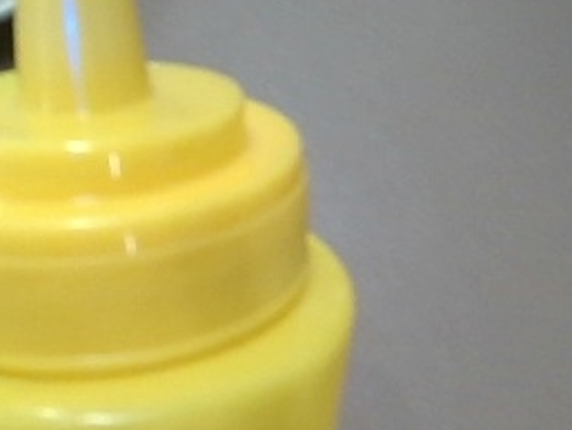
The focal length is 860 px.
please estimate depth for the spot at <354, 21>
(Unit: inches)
14.6 inches
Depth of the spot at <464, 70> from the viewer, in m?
0.365 meters
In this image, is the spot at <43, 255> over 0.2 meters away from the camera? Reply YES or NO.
NO
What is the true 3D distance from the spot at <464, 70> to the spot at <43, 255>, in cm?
32.0 centimeters
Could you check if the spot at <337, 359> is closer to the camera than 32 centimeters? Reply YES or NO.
YES
